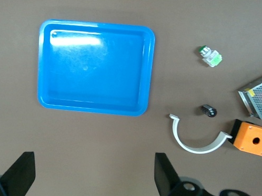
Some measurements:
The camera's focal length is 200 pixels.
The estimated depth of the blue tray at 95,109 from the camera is 616 millimetres.
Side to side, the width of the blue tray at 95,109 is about 333 millimetres.
